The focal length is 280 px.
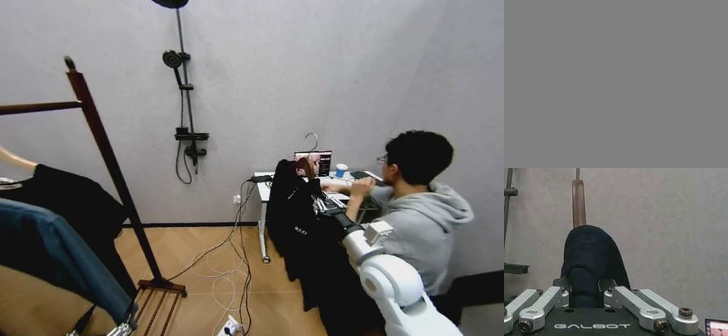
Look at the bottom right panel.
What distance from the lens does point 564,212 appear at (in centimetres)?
129.5

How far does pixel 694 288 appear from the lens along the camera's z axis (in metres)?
1.25

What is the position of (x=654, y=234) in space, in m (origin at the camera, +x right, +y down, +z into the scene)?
(0.167, -0.079, 1.266)

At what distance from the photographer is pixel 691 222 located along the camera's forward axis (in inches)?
49.52

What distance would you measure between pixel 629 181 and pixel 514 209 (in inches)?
22.72

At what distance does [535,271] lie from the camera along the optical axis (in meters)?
1.30

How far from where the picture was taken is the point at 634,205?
1275mm

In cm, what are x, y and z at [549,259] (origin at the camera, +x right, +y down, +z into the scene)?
(-31.3, 3.6, 129.4)

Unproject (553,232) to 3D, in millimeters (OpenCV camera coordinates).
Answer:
(-299, -91, 1297)

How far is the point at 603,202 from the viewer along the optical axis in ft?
4.21

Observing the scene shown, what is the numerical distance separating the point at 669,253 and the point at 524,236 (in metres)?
0.68

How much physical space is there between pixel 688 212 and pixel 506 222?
32.78 inches

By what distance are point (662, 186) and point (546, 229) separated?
1.885ft

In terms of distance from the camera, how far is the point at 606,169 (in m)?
1.29

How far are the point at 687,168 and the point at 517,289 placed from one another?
3.162 ft

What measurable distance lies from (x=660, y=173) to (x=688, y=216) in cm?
22.8

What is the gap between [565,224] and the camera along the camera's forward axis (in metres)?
1.29

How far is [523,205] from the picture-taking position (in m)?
1.31
